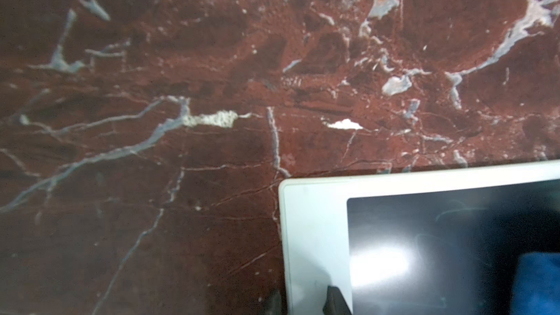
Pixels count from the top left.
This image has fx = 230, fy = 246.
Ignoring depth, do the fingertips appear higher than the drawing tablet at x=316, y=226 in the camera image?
No.
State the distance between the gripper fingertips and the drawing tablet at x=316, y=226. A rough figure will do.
The separation between the fingertips and the drawing tablet at x=316, y=226 measures 3 cm.
